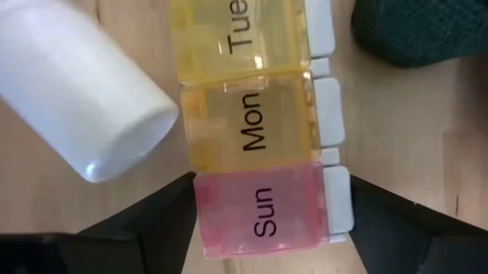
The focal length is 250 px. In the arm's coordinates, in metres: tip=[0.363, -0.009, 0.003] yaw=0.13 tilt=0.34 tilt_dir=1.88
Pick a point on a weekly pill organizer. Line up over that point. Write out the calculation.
Weekly pill organizer: pixel (255, 129)
Spot straight below the gripper: (269, 182)
Offset right in the picture ≈ -0.005 m
Offset up in the picture ≈ 0.023 m
Picture right, in the arm's axes = (cos(yaw), sin(yaw)) = (cos(0.13), sin(0.13)) = (0.992, 0.130)
Picture up, in the arm's axes = (-sin(yaw), cos(yaw)) = (-0.130, 0.992)
Move = offset right * picture right + offset up * picture up = -0.005 * (0.992, 0.130) + 0.023 * (-0.130, 0.992) = (-0.008, 0.022) m
Goal = tip + move = (0.363, -0.009) + (-0.008, 0.022) = (0.355, 0.013) m
Distance to move = sqrt((-0.008)^2 + 0.022^2) = 0.023 m
Lined up before the move (within 0.02 m)? 0.023 >= 0.02, so no
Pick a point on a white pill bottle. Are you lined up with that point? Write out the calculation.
White pill bottle: pixel (72, 91)
Spot straight below the gripper: (269, 182)
Offset right in the picture ≈ -0.066 m
Offset up in the picture ≈ 0.036 m
Picture right, in the arm's axes = (cos(yaw), sin(yaw)) = (cos(0.13), sin(0.13)) = (0.992, 0.130)
Picture up, in the arm's axes = (-sin(yaw), cos(yaw)) = (-0.130, 0.992)
Move = offset right * picture right + offset up * picture up = -0.066 * (0.992, 0.130) + 0.036 * (-0.130, 0.992) = (-0.070, 0.027) m
Goal = tip + move = (0.363, -0.009) + (-0.070, 0.027) = (0.293, 0.018) m
Distance to move = sqrt((-0.070)^2 + 0.027^2) = 0.075 m
Lined up (within 0.02 m)? 0.075 >= 0.02, so no
